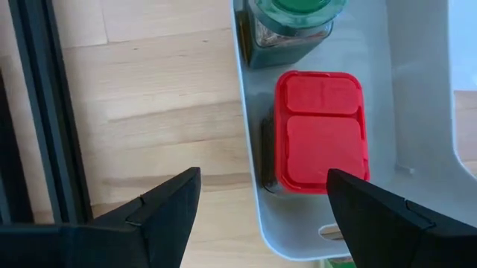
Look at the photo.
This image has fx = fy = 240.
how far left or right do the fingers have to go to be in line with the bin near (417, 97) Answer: Right by 12.5 cm.
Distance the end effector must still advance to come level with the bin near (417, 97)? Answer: 8.6 cm.
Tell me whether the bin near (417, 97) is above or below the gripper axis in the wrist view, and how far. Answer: Up by 2.1 cm.
